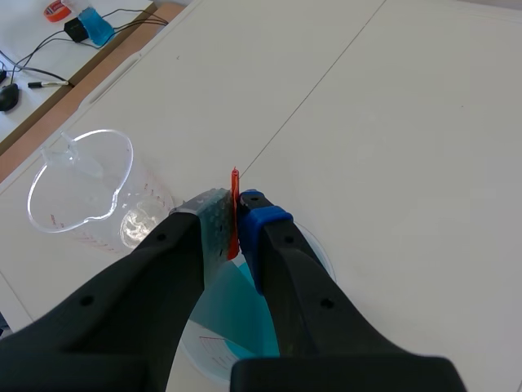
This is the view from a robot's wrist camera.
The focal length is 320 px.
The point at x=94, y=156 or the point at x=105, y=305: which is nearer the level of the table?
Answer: It's the point at x=94, y=156.
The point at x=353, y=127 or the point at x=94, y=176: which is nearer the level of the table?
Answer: The point at x=353, y=127 is lower.
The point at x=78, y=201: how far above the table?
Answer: It's 5.8 cm up.
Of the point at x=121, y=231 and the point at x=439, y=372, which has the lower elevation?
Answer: The point at x=121, y=231 is lower.
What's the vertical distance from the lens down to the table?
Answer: The camera is at 26.6 cm.
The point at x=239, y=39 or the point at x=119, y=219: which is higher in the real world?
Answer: The point at x=119, y=219 is higher.
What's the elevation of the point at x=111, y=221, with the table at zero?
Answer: It's 7.2 cm up.
